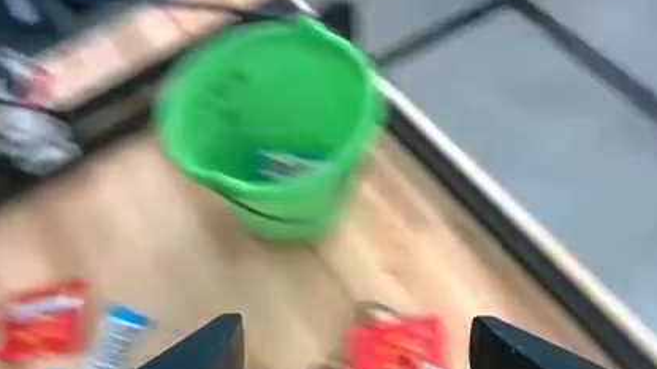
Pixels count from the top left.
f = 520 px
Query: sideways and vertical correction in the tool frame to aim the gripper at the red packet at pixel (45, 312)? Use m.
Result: To center the red packet at pixel (45, 312) on the tool axis, the gripper moves 0.262 m left and 0.155 m down.
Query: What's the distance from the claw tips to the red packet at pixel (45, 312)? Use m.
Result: Around 0.443 m to the red packet at pixel (45, 312).
